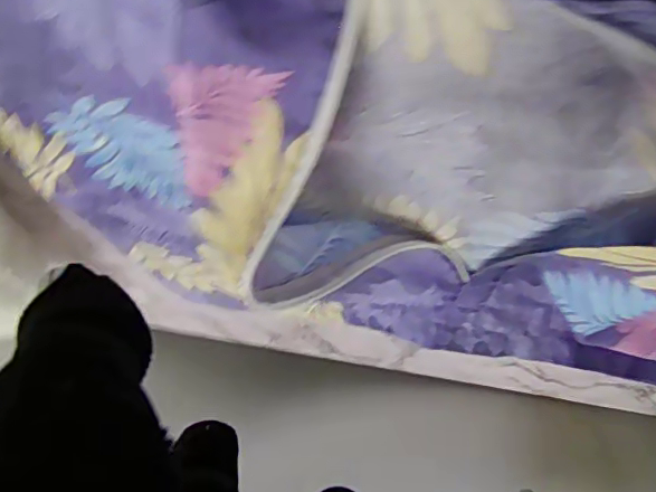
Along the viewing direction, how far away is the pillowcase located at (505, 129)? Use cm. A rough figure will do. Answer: Somewhere near 25 centimetres.
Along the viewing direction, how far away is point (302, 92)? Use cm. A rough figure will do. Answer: Somewhere near 22 centimetres.
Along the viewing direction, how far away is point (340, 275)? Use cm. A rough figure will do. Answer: Somewhere near 37 centimetres.
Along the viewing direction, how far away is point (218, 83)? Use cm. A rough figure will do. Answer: Somewhere near 22 centimetres.
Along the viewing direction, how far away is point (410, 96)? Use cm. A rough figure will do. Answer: Somewhere near 24 centimetres.
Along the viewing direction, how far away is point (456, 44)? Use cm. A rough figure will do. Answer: Somewhere near 21 centimetres.
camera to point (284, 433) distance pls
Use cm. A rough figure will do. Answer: 56 centimetres.
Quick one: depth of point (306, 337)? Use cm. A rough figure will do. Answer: Approximately 53 centimetres.
